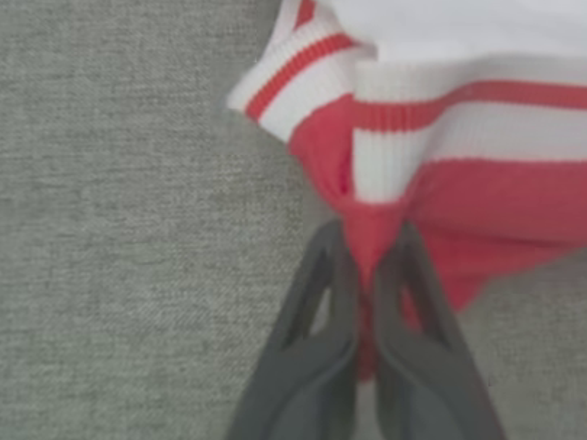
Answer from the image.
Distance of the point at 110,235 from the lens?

roughly 0.168 meters

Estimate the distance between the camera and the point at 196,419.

roughly 0.154 meters

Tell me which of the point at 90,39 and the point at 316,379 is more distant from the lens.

the point at 90,39

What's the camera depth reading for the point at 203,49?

roughly 0.186 meters

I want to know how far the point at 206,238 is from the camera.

roughly 0.167 meters

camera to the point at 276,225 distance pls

roughly 0.167 meters

